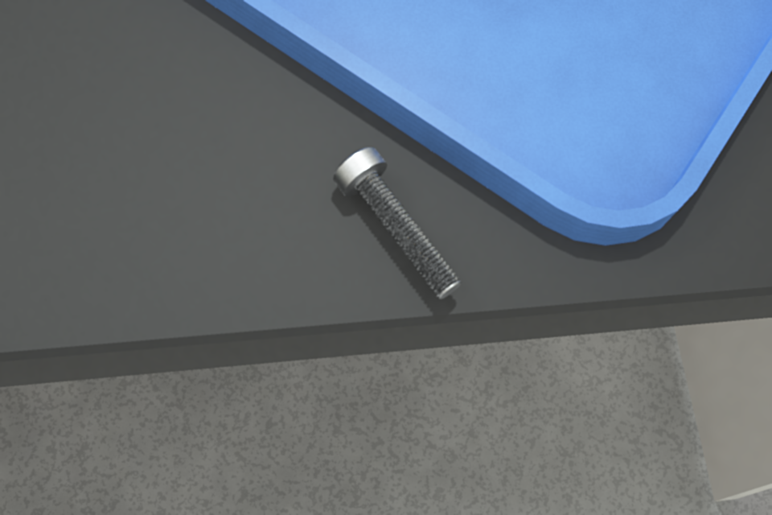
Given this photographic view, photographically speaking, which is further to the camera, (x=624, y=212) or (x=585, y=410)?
(x=585, y=410)

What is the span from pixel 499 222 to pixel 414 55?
0.195ft

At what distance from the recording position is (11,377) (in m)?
0.280

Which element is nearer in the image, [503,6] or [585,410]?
[503,6]

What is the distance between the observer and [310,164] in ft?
0.960

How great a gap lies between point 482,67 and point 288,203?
2.97 inches

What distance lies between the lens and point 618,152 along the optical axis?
0.990 feet

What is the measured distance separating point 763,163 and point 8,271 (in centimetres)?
22.7

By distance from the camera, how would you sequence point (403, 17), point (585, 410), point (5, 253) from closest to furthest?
point (5, 253), point (403, 17), point (585, 410)

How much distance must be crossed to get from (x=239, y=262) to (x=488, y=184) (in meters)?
0.077

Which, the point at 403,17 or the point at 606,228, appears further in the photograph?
the point at 403,17

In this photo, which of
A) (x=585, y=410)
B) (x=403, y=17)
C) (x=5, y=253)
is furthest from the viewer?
(x=585, y=410)

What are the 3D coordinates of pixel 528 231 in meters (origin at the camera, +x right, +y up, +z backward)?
(0.042, 0.008, -0.293)

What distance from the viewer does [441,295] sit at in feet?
0.895

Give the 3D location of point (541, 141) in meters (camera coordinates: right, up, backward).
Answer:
(0.047, 0.035, -0.300)

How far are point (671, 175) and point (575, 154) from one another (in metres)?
0.030

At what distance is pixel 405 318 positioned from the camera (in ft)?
0.915

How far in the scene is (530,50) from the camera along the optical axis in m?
0.312

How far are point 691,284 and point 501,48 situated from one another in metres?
0.093

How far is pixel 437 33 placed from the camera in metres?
0.310

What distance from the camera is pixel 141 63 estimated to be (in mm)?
299

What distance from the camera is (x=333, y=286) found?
0.918 feet

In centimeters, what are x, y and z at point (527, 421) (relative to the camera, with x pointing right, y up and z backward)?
(12.7, -14.8, -89.4)
